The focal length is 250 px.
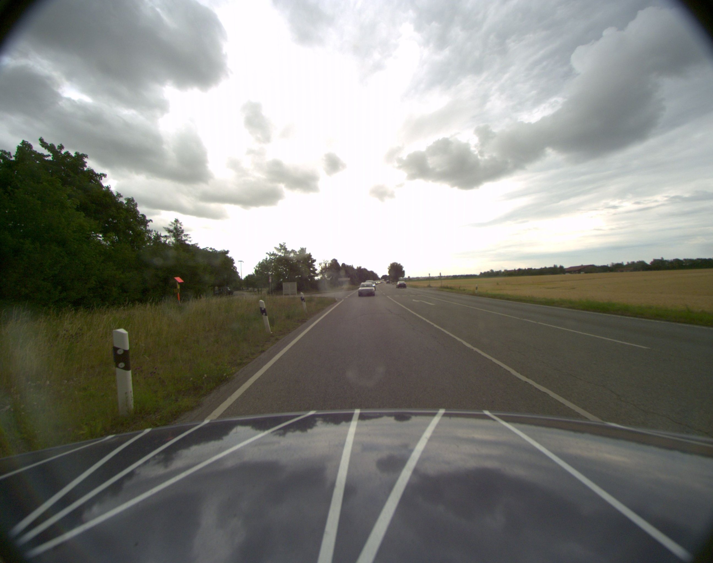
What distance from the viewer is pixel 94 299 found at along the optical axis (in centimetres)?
1254

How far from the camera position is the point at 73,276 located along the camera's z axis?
35.6 ft

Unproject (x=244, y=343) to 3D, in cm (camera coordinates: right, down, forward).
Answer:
(-309, 161, 680)

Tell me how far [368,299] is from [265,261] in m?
37.0

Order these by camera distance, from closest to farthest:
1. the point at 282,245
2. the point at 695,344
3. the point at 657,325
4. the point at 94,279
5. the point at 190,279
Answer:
the point at 695,344, the point at 657,325, the point at 94,279, the point at 190,279, the point at 282,245

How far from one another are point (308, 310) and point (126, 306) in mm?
10189

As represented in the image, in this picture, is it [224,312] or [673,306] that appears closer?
[224,312]

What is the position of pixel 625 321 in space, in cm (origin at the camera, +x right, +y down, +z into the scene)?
(974, 136, 912)

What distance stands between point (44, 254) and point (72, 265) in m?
1.08

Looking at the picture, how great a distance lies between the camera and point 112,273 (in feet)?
42.3

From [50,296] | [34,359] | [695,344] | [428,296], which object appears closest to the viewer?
[34,359]

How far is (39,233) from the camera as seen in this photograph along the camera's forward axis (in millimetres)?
9582

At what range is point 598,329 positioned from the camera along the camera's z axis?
7783 mm

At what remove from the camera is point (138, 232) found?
66.1ft

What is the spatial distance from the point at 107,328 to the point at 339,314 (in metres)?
8.43

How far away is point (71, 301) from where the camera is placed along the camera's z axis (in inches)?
436

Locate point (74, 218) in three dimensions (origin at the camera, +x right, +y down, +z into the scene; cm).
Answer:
(-1192, -277, 1051)

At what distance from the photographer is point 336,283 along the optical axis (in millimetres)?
75576

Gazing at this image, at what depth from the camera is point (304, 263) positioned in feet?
158

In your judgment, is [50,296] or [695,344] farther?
[50,296]

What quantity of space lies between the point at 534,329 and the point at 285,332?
8.14m

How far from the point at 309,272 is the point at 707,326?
150ft

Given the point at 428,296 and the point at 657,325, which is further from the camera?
the point at 428,296
